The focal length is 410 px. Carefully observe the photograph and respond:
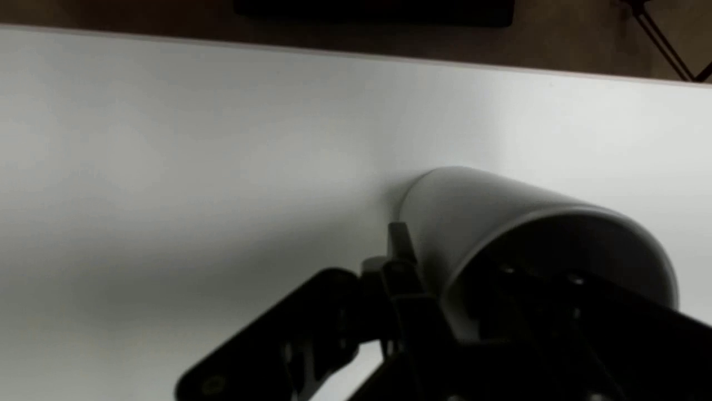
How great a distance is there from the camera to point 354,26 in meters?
0.980

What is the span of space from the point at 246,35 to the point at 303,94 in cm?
84.1

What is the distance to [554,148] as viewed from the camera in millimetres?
250

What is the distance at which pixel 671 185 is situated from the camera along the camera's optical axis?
10.24 inches

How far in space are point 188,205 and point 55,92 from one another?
9.2cm

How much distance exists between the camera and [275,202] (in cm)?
24.7

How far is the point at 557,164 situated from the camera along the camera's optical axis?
25.3 centimetres

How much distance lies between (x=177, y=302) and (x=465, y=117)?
212 mm

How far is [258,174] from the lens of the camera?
243mm

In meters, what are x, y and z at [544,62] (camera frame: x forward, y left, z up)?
(1.021, -0.465, 0.351)

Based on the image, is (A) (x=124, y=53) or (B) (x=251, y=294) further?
(B) (x=251, y=294)

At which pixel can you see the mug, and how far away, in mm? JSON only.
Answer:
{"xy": [472, 195], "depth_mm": 180}

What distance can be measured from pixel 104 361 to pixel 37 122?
153 mm

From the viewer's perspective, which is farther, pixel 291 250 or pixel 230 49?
pixel 291 250

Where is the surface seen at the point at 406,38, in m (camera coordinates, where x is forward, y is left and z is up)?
(0.993, -0.117, 0.399)

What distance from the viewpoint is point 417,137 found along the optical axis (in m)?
0.244

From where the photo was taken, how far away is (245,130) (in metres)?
0.237
